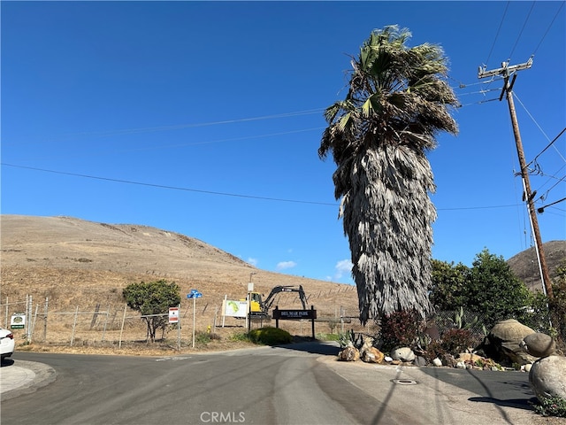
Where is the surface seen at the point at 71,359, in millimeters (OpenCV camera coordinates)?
(-8835, 6142, 16672)

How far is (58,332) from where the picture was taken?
3136 cm

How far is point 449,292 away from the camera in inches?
736

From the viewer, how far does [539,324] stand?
16875mm

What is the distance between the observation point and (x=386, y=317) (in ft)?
55.1

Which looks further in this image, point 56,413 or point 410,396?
point 410,396

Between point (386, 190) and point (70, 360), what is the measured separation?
1492 centimetres

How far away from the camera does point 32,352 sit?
65.2 feet

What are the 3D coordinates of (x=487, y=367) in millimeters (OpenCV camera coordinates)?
(7383, 5597, 14414)

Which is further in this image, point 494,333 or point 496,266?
point 496,266

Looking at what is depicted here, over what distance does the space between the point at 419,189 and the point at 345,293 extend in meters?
47.2

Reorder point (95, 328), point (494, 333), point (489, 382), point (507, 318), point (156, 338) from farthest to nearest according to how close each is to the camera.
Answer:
1. point (95, 328)
2. point (156, 338)
3. point (507, 318)
4. point (494, 333)
5. point (489, 382)

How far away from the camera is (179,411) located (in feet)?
25.5

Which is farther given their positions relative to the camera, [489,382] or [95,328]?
[95,328]

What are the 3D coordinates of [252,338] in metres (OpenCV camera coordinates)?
(-2.09, 8.65, 27.44)

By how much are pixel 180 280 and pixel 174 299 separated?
31.5m

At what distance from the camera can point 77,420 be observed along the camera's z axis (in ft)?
23.7

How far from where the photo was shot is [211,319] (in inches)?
1517

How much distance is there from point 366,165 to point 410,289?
5644 mm

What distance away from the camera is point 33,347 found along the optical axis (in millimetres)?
21750

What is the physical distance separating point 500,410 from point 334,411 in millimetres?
3277

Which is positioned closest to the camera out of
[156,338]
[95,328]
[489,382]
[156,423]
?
[156,423]

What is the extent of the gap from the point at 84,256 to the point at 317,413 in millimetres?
70352
